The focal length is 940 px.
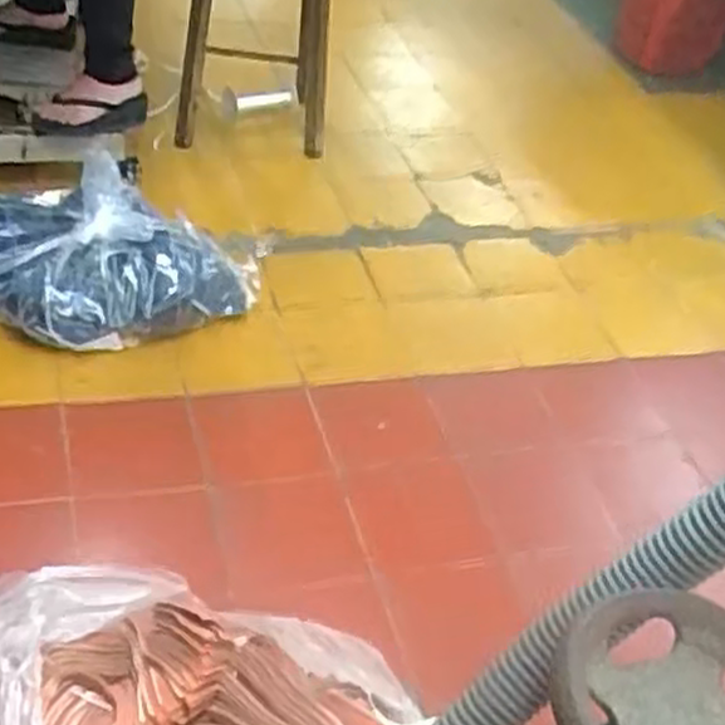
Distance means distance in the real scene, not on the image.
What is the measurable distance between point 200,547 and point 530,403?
0.551m

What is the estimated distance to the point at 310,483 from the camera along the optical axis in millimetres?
1375

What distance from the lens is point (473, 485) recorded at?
4.577ft

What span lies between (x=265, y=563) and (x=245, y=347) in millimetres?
378

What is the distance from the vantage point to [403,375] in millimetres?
1556

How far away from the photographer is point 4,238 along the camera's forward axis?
1.441m

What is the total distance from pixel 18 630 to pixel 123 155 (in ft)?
3.461

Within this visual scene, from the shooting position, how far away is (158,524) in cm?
129.4

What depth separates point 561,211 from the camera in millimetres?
1924

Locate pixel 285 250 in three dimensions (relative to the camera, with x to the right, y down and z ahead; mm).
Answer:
(-138, -194, 1687)

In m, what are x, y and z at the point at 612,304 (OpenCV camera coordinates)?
(0.475, -0.105, 1.868)

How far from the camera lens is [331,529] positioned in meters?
1.339

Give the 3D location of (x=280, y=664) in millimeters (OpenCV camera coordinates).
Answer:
(-84, 310, 943)

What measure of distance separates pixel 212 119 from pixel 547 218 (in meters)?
0.676

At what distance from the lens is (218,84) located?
78.82 inches

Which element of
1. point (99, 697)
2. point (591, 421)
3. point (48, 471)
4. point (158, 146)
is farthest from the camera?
point (158, 146)

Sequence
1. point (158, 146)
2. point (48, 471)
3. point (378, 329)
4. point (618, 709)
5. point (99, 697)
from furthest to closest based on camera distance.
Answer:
point (158, 146), point (378, 329), point (48, 471), point (99, 697), point (618, 709)

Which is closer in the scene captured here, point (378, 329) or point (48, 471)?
point (48, 471)

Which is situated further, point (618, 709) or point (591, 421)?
point (591, 421)

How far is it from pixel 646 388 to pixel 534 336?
0.699 ft

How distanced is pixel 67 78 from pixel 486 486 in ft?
3.342

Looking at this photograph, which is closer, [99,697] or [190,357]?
[99,697]

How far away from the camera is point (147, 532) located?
128.8cm
